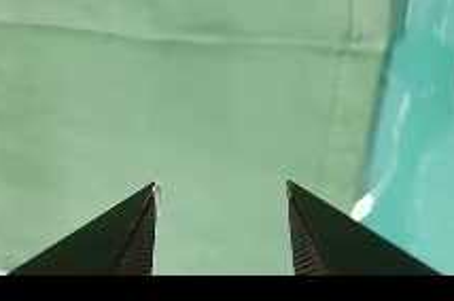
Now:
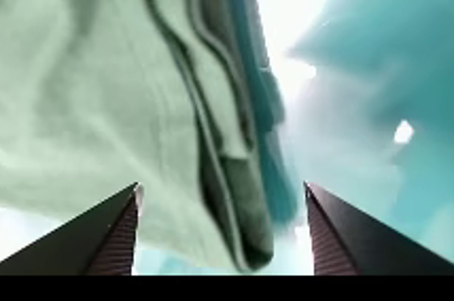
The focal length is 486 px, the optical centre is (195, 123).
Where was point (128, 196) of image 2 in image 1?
on the gripper
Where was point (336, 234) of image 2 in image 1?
on the gripper
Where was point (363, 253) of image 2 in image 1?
on the gripper
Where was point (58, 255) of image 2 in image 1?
on the gripper
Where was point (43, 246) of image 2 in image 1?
on the gripper
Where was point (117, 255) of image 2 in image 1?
on the gripper
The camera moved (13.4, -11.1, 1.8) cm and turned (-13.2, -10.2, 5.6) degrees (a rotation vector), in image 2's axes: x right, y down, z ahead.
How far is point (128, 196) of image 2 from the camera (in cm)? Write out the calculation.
Match in image 1: it moves with the camera, so can't triangulate
Estimated depth ≈ 15.5 cm
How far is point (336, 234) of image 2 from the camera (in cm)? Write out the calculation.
Match in image 1: it moves with the camera, so can't triangulate
Estimated depth ≈ 13.4 cm
